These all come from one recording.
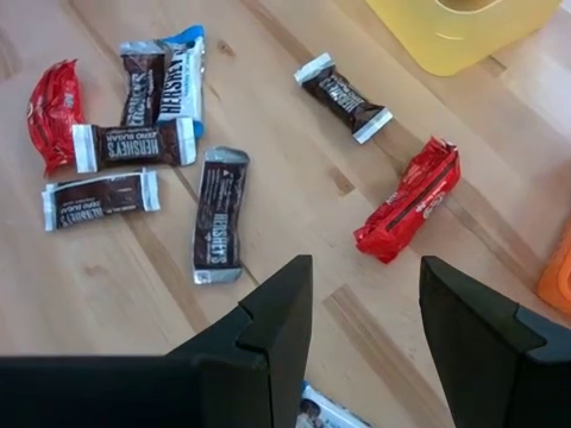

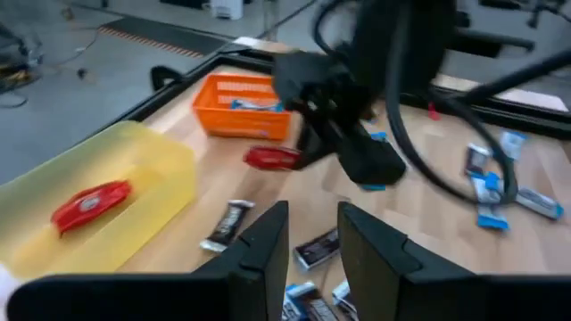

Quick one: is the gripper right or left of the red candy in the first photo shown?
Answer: left
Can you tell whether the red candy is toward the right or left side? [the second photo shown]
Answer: left
